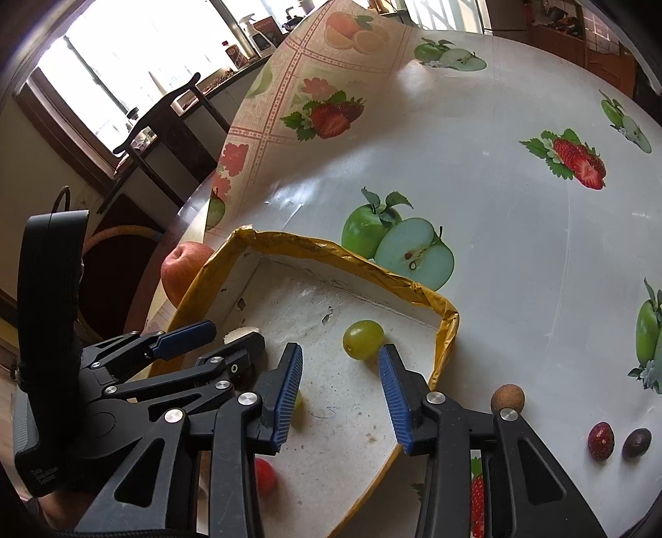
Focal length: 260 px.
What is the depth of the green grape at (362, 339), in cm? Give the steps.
True span ~ 2.7 cm
Edge pixels: (351, 357), (374, 321)
Span in the image = sqrt((374 - 351)**2 + (357 - 321)**2) = 43 px
Depth = focal length * true span / span in the image = 260 * 2.7 / 43 = 16.3 cm
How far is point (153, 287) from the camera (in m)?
0.387
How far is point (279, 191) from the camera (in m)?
0.250
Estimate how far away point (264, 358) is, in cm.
19.2
